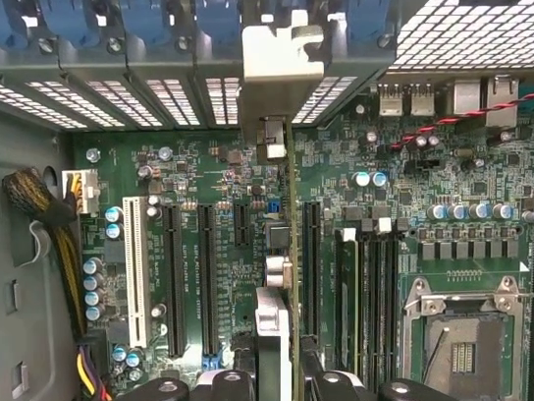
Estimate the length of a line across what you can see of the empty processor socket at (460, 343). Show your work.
Actual size ≈ 7.7 cm
Edge pixels: (404, 343), (523, 345)
Apparent size = √((523 − 404)² + (345 − 343)²) = 119 px
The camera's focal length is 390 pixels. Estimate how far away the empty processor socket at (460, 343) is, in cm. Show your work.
Distance from the camera = focal length × actual size / apparent size = 390 × 7.7 / 119 = 25.2 cm
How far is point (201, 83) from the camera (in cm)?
13.5
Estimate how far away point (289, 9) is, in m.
0.112
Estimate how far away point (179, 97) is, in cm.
15.4
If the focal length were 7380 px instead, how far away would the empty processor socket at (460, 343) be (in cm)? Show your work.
Distance from the camera = focal length × actual size / apparent size = 7380 × 7.7 / 119 = 477.5 cm
